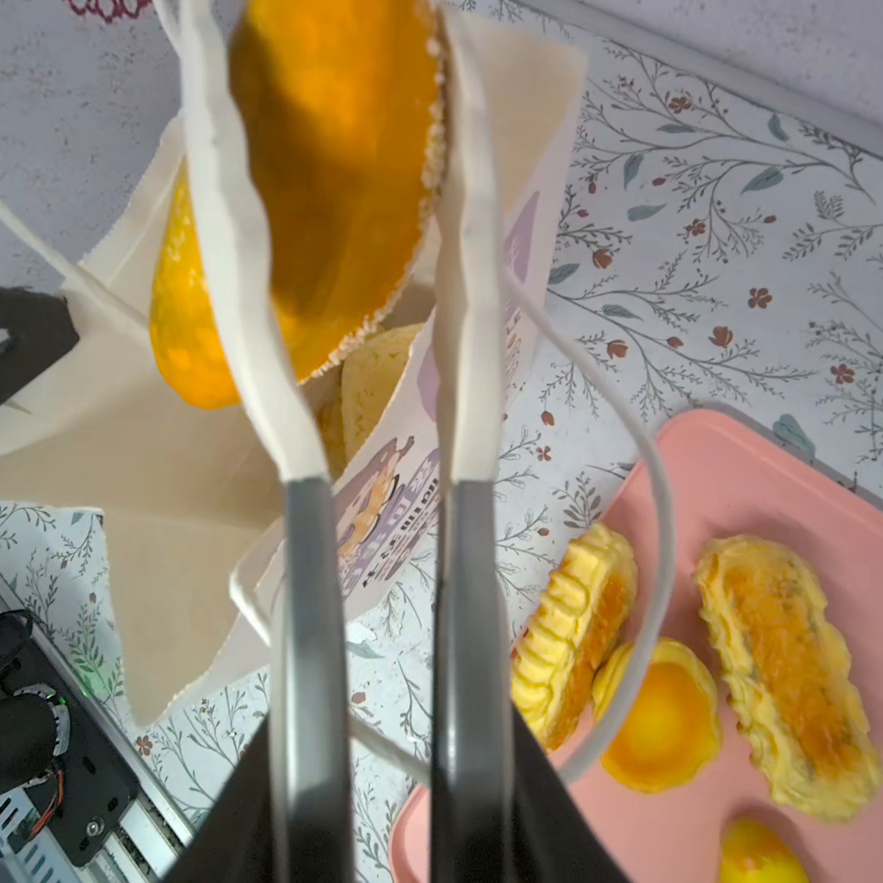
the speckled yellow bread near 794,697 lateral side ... right
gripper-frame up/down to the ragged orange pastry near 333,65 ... up by 0.101 m
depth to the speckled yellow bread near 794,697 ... 0.282 m
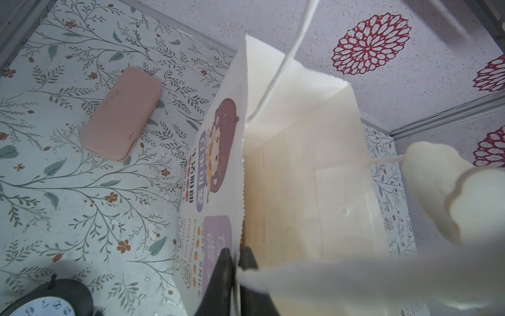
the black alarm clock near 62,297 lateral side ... left
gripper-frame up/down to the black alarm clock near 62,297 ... down by 0.154 m
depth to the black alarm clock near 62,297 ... 0.215 m
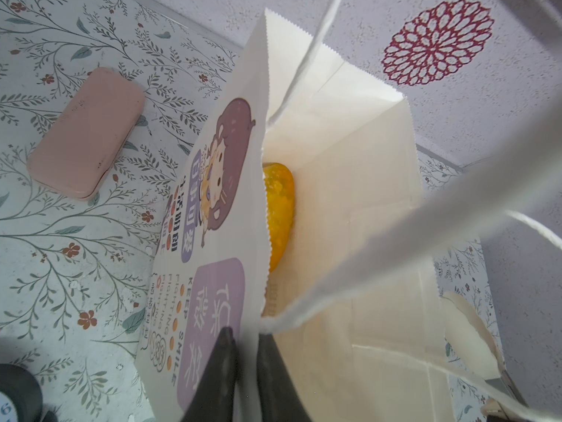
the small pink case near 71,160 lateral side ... left
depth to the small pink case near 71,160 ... 0.290 m
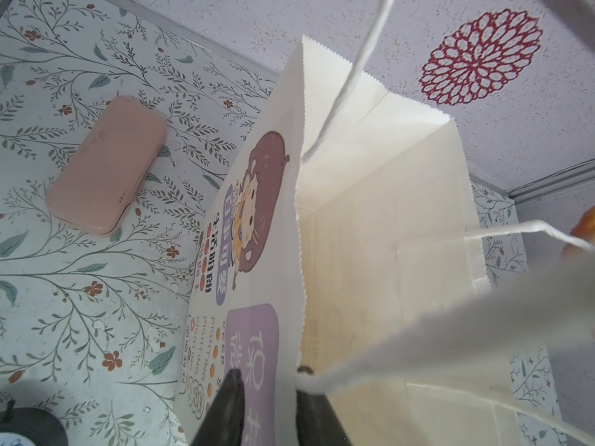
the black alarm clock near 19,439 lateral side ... left
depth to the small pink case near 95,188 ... 0.294 m
